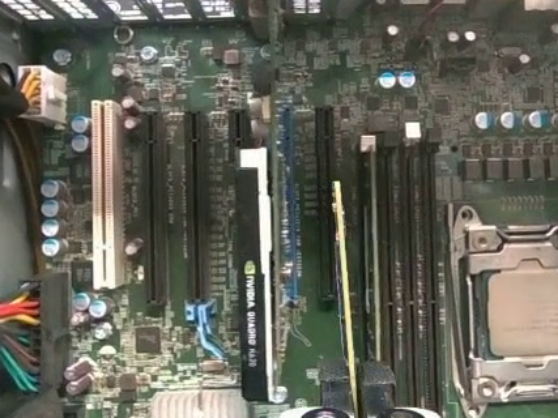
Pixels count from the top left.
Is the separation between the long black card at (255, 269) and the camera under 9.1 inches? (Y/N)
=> Y.
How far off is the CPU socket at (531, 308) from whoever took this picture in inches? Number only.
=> 9.4
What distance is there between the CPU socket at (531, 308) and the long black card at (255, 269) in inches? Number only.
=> 5.6
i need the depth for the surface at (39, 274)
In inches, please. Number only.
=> 9.7
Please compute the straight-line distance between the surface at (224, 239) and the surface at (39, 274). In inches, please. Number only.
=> 3.3
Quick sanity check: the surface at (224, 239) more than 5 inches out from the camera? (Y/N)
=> Y.
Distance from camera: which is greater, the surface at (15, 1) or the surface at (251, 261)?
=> surface at (15, 1)
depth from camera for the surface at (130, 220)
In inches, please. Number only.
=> 9.9
